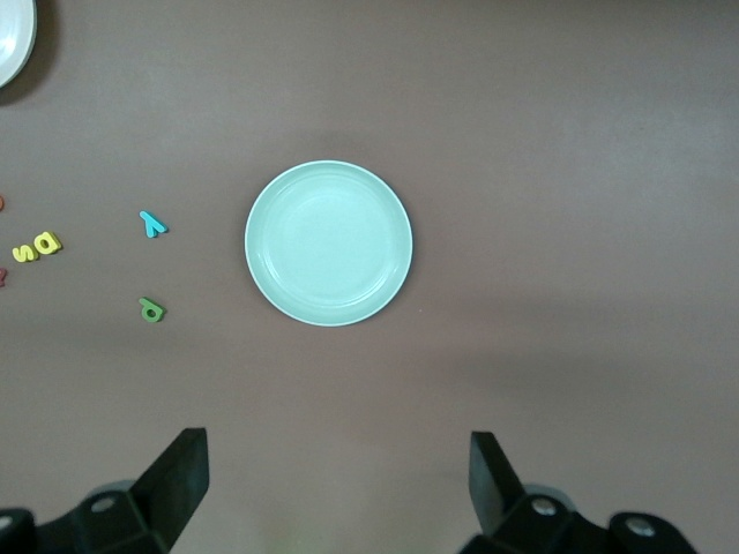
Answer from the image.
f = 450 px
Point to a green plate, then give the depth in inches.

<327, 244>, 22 inches

What's the length of the vector from the surface at <576, 463> to the surface at <149, 521>?

25 inches

